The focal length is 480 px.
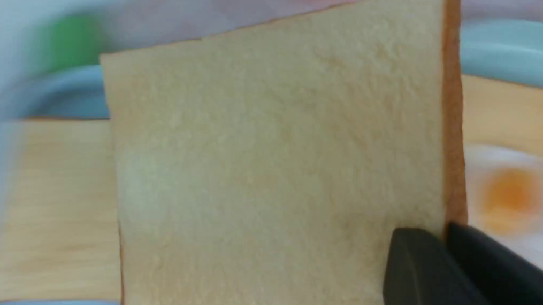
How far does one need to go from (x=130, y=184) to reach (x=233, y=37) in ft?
0.21

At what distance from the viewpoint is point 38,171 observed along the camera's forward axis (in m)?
0.29

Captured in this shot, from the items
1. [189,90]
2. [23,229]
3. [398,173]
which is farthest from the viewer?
[23,229]

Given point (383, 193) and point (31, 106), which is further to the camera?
point (31, 106)

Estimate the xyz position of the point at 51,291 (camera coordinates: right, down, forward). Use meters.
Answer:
(-0.130, 0.082, 0.282)

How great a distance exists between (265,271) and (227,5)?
26.3 cm

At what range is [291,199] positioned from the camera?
156 mm

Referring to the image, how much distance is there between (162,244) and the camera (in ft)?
0.55

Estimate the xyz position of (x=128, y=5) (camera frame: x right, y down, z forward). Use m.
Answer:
(-0.113, -0.116, 0.375)

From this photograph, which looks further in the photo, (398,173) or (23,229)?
(23,229)

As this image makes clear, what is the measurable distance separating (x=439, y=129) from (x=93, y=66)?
0.896 feet

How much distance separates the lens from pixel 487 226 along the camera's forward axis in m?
0.28

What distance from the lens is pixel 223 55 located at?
166mm

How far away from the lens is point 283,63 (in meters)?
0.16

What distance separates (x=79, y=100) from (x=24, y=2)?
0.241ft

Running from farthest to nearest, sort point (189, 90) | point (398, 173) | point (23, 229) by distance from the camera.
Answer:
point (23, 229) > point (189, 90) > point (398, 173)

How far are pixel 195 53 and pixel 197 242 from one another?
6.6cm

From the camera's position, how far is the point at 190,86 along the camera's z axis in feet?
0.56

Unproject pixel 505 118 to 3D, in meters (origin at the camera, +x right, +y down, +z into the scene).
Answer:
(0.136, -0.020, 0.289)

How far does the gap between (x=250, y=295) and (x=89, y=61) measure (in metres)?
0.24

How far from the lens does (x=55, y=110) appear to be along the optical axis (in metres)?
0.34

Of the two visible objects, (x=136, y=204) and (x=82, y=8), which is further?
(x=82, y=8)

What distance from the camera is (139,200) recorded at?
17.2 centimetres
